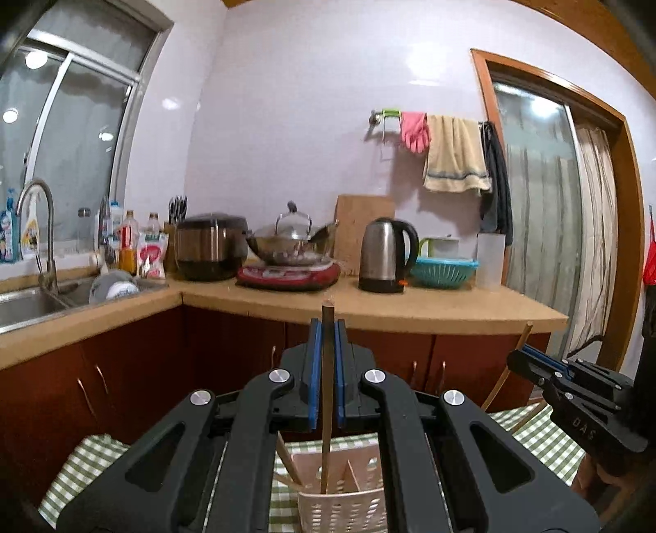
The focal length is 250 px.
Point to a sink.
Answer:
(25, 303)

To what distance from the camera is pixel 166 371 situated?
0.593m

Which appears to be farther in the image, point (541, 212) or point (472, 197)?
point (541, 212)

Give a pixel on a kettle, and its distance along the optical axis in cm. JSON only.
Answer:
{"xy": [386, 254], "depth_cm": 74.9}

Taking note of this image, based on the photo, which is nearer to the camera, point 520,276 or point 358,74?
point 358,74

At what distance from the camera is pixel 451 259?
0.797 meters

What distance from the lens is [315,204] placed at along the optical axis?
1141mm

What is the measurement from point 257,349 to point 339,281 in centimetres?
40.5

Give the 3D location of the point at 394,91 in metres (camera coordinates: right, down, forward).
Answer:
(0.327, -0.853, 1.001)

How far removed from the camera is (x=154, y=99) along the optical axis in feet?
2.968

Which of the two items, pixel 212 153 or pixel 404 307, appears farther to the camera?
pixel 212 153

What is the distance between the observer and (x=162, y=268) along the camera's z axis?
2.787ft

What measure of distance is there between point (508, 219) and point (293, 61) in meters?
1.378

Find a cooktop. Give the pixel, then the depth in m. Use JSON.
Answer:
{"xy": [289, 274], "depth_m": 0.741}

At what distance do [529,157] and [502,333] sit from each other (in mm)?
1312

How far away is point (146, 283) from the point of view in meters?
0.707

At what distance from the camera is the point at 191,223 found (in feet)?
2.507

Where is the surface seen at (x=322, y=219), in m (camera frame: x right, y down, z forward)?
(-0.028, -0.208, 1.141)

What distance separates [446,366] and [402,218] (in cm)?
69.8

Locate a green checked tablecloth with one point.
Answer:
[86,463]

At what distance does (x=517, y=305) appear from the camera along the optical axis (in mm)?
589

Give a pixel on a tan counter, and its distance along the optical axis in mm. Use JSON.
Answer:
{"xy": [410, 299], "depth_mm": 690}

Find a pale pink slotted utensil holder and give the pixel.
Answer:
(349, 500)
